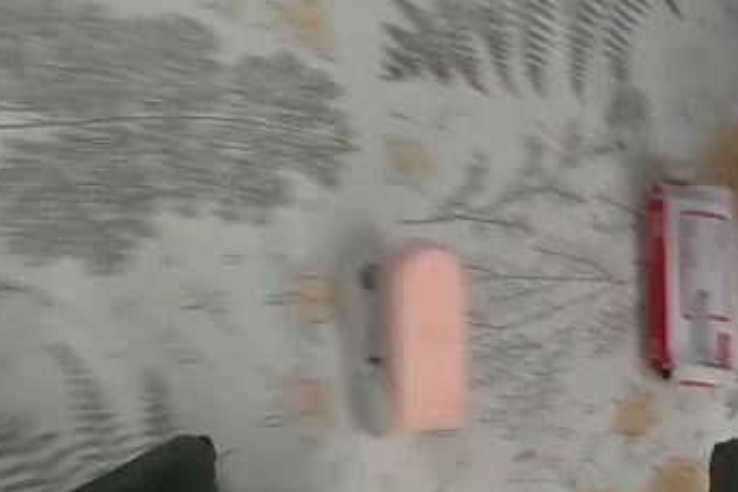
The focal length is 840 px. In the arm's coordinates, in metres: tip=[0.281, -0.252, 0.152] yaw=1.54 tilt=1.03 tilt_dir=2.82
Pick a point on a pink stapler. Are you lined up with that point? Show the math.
Pink stapler: pixel (417, 346)
Spot straight below the gripper: (278, 441)
Gap right in the picture ≈ 0.031 m
Gap up in the picture ≈ 0.029 m
Picture right, in the arm's axes = (cos(yaw), sin(yaw)) = (cos(1.54), sin(1.54)) = (0.031, 1.000)
Picture up, in the arm's axes = (-sin(yaw), cos(yaw)) = (-1.000, 0.031)
Move = gap right × picture right + gap up × picture up = 0.031 × (0.031, 1.000) + 0.029 × (-1.000, 0.031) = (-0.028, 0.032) m
Goal = tip + move = (0.281, -0.252) + (-0.028, 0.032) = (0.253, -0.220) m
Distance to move = √((-0.028)² + 0.032²) = 0.043 m
Lined up (within 0.02 m)? 0.043 ≥ 0.02, so no
